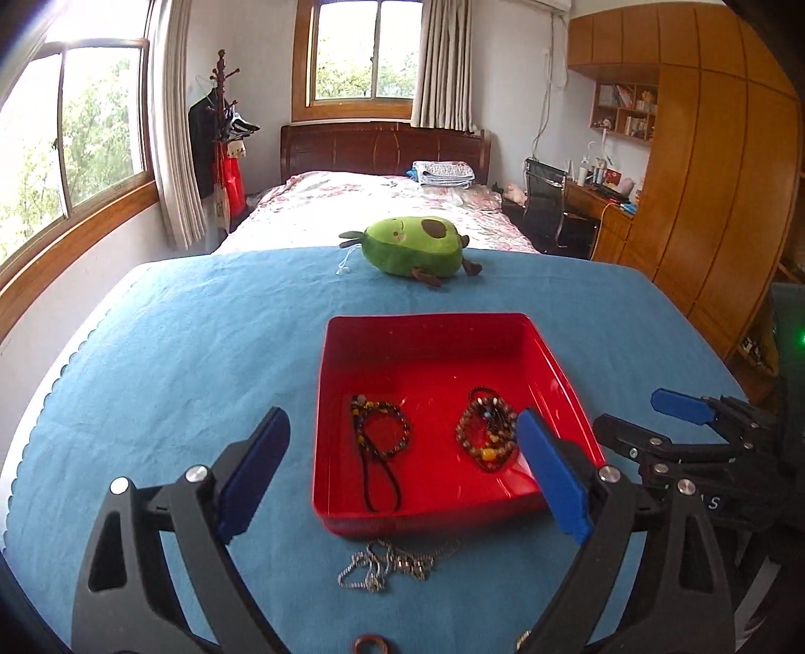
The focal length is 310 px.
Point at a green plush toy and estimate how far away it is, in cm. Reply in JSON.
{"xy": [420, 248], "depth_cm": 51.5}
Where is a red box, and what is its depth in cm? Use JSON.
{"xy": [423, 364], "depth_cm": 39.9}
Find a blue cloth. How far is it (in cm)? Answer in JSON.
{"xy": [211, 341], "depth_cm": 40.6}
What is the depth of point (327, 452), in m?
0.266
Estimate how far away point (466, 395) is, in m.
0.364
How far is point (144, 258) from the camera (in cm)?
125.7
